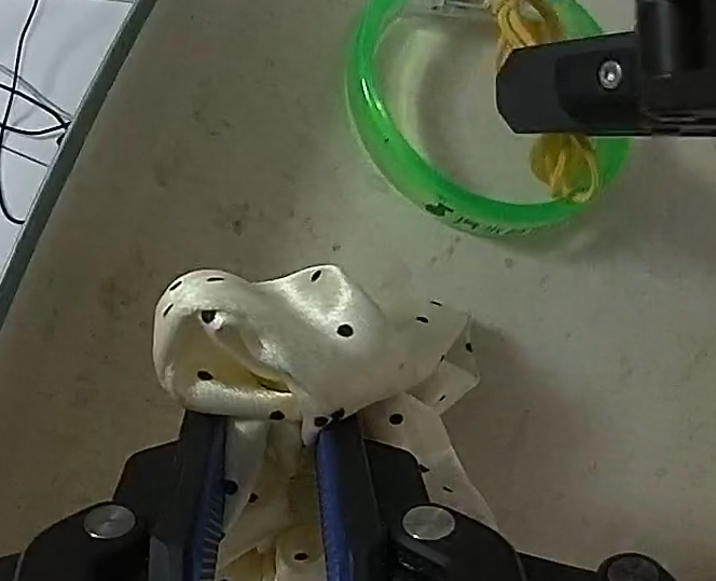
**Question:** distance camera pixel (274, 196)
(in mm) Just the number.
**Answer:** 157

**Question:** distance camera pixel (680, 148)
(in mm) Just the number.
**Answer:** 186

**Question:** distance camera pixel (275, 238)
(in mm) Just the number.
**Answer:** 155

**Question:** distance camera pixel (335, 71)
(in mm) Just the number.
**Answer:** 166

**Question:** distance camera pixel (270, 431)
(in mm) Just the number.
**Answer:** 105

